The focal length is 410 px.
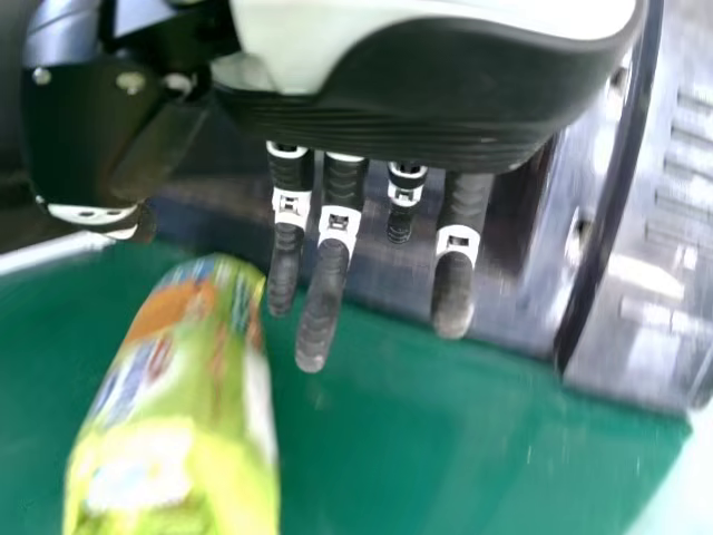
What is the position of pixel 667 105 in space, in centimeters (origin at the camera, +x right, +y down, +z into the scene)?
(14.9, -6.8, 16.5)

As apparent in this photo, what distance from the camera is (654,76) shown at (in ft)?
0.54

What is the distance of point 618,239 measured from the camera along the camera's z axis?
0.18 meters

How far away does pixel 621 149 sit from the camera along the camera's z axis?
183 mm

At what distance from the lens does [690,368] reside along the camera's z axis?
17.9 centimetres

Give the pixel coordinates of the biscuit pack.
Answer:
[168, 414]

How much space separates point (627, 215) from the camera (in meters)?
0.18

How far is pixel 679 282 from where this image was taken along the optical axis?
0.579ft

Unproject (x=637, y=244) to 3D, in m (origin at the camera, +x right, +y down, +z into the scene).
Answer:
(0.136, 0.002, 0.181)

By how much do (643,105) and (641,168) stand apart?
0.03m

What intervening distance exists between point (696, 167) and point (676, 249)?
0.143ft

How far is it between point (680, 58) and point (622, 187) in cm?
7.8

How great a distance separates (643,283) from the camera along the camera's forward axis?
18.2 centimetres

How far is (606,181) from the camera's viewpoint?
0.19 meters
